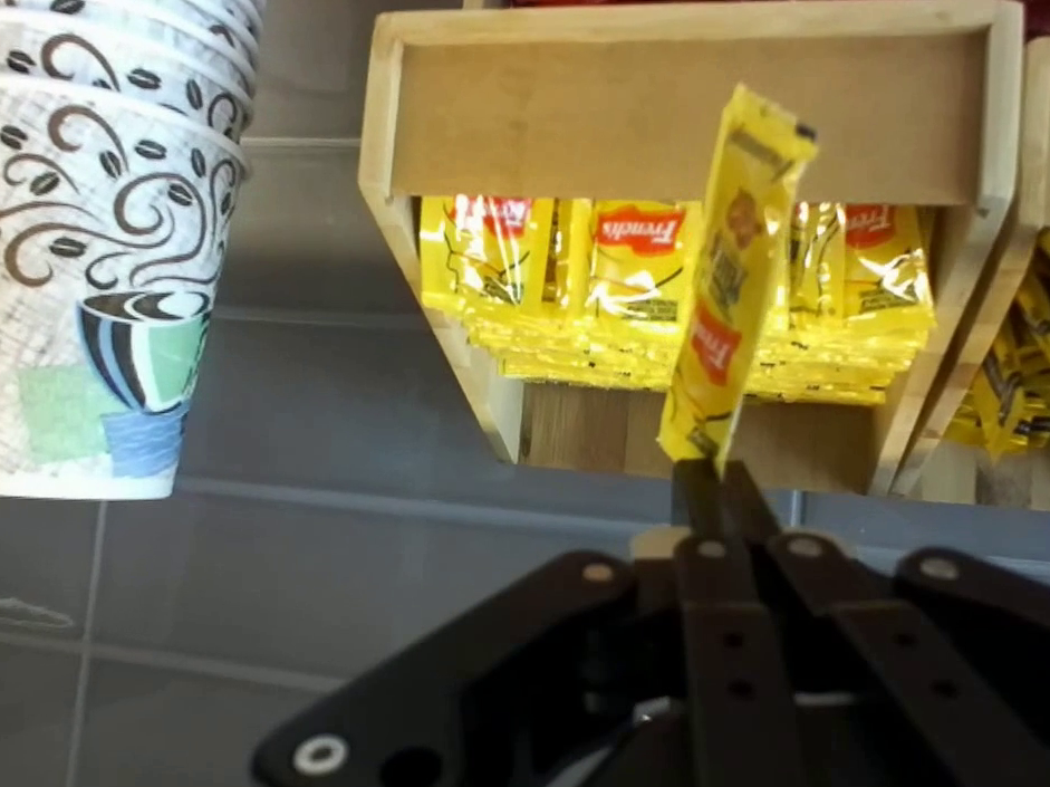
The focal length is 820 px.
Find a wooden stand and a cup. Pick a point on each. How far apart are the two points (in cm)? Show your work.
Wooden stand: at (531, 102), depth ≈ 22.0 cm
Cup: at (89, 180), depth ≈ 22.9 cm
Difference in the image plane ≈ 12.5 cm
Depth difference = 22.9 − 22.0 = 0.9 cm
Distance = √(difference in the image plane² + depth difference²) = √(12.5² + 0.9²) = 12.5 cm
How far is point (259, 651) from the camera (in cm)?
46.5
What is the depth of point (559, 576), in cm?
11.8
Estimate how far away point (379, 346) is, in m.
0.461
